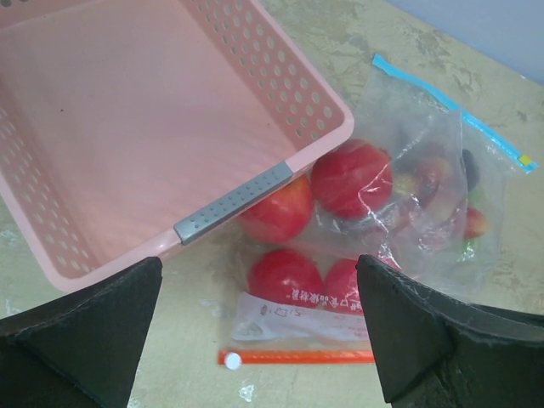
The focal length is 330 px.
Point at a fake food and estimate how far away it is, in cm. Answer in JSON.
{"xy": [350, 177], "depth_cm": 29.6}
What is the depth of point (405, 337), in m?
0.097
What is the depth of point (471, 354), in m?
0.065
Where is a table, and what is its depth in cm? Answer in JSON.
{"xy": [357, 42], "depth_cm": 43.2}
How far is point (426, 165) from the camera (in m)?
0.367
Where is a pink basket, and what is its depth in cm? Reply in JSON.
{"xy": [280, 76], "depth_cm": 26.4}
